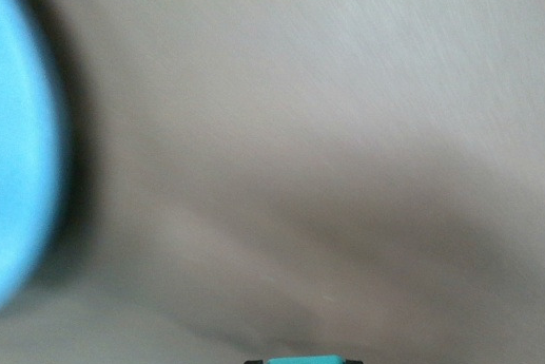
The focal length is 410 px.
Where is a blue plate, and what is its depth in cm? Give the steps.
Pixel: (14, 235)
Endpoints: (25, 5), (25, 280)
Apparent span = 280 - 5 = 275 px
Physical span ≈ 10.5 cm
Distance from the camera = focal length * physical span / apparent span = 410 * 10.5 / 275 = 15.7 cm
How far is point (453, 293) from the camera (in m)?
0.170
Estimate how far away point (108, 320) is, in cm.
19.9
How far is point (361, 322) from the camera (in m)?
0.180
